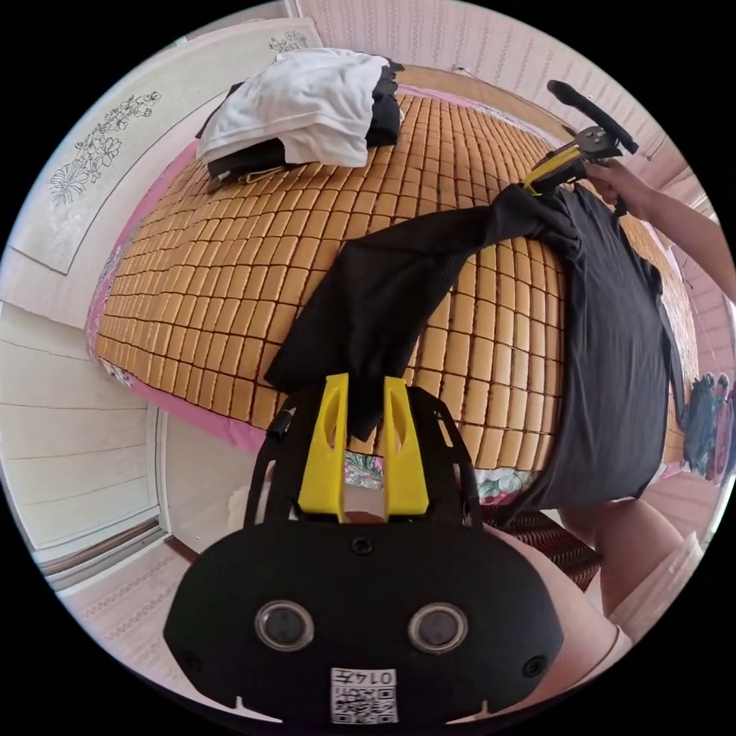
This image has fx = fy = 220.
the surface at (x=248, y=426) range from camera - 22.6cm
real distance the surface at (x=550, y=435) to the surface at (x=445, y=303) - 21.7cm
lens-to-surface at (x=449, y=223) distance - 23.2cm
the surface at (x=445, y=303) camera range - 23.2cm
lens-to-surface at (x=203, y=285) distance - 24.6cm
depth at the surface at (x=537, y=451) - 21.3cm
the surface at (x=458, y=403) depth (from camera) - 21.9cm
